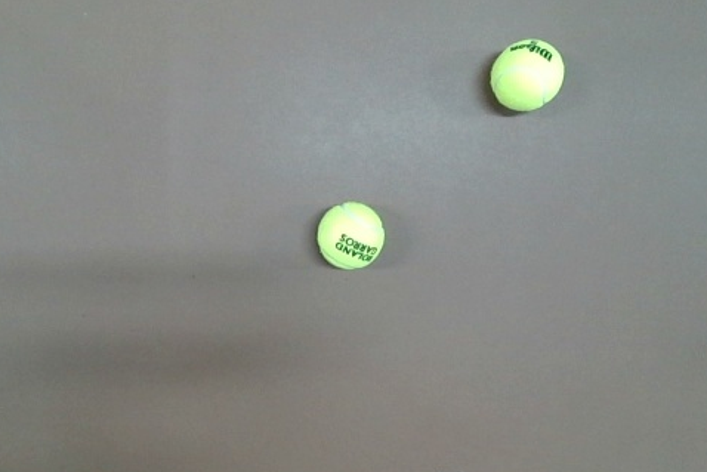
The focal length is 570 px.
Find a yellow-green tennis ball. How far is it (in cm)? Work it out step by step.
Pixel: (528, 71)
Edges: (491, 74), (564, 74)
Apparent size = 564 - 491 = 73 px
Physical size ~ 6.9 cm
Depth = focal length * physical size / apparent size = 570 * 6.9 / 73 = 53.9 cm
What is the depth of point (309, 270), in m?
0.630
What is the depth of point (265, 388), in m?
0.653
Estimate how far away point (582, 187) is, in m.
0.618
